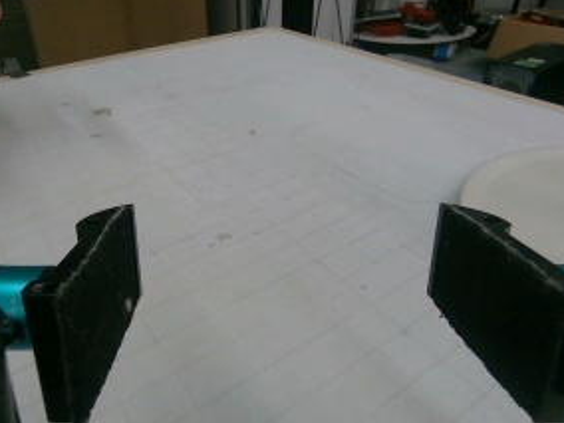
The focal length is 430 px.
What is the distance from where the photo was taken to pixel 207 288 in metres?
0.22

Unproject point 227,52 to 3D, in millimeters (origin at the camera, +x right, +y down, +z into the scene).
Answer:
(-77, -220, 596)

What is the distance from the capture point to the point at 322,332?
0.20 metres

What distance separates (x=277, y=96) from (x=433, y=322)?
1.012 ft

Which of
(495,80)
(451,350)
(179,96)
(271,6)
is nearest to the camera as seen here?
(451,350)

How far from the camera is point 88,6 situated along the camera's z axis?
168.2 centimetres

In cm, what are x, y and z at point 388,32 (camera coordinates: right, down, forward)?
(66.6, -113.7, 282.6)

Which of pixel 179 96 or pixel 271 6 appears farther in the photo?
pixel 271 6

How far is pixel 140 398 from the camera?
0.17 m

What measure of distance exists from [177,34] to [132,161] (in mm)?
1808

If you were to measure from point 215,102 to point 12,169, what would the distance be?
0.659ft

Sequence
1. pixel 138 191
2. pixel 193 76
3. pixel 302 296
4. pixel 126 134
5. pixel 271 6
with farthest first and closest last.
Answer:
pixel 271 6
pixel 193 76
pixel 126 134
pixel 138 191
pixel 302 296

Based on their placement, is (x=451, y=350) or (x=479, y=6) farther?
(x=479, y=6)

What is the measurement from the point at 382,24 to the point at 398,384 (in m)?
3.04

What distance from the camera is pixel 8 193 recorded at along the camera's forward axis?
0.29 m

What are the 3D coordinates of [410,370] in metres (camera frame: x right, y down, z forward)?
(0.052, 0.066, 0.183)

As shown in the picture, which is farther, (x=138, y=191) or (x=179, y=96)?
(x=179, y=96)

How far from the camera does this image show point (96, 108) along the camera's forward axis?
42.4 centimetres

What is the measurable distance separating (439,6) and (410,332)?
3.33m

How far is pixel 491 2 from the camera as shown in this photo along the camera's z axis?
3032 mm

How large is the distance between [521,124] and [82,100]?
1.382 ft

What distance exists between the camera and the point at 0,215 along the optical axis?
0.878 feet

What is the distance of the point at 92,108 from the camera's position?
16.70 inches
